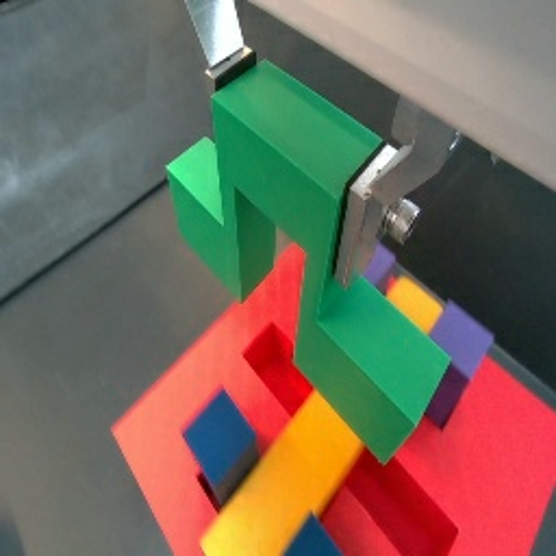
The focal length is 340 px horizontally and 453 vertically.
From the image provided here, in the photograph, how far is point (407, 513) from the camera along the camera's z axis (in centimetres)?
24.4

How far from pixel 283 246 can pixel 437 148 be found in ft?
1.033

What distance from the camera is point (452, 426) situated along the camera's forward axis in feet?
0.766

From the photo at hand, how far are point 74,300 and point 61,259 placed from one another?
58 mm

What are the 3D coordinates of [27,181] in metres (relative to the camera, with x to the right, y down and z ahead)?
(-0.277, -0.082, 0.380)

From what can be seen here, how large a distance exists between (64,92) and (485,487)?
1.654ft

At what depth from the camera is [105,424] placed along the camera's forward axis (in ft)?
0.985

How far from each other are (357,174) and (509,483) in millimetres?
203

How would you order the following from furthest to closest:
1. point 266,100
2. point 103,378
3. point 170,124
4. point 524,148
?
point 170,124 > point 103,378 > point 266,100 > point 524,148

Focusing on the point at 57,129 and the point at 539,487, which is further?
the point at 57,129

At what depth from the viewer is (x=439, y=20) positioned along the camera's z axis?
63mm

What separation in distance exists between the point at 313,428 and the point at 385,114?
23.3cm

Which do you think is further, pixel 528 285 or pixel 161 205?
pixel 161 205

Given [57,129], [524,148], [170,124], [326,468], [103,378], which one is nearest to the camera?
[524,148]

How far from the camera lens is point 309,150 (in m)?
0.116

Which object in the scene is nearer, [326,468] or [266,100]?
[266,100]

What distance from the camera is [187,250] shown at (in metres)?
0.394

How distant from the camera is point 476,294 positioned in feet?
1.042

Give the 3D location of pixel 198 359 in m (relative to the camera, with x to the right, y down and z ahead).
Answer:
(-0.058, 0.048, 0.267)

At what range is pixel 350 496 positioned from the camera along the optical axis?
21.6 cm

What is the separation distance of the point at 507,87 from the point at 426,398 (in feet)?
0.319

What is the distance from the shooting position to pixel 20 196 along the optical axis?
377 mm

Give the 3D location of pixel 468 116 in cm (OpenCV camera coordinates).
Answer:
(3.9, -2.4, 6.7)
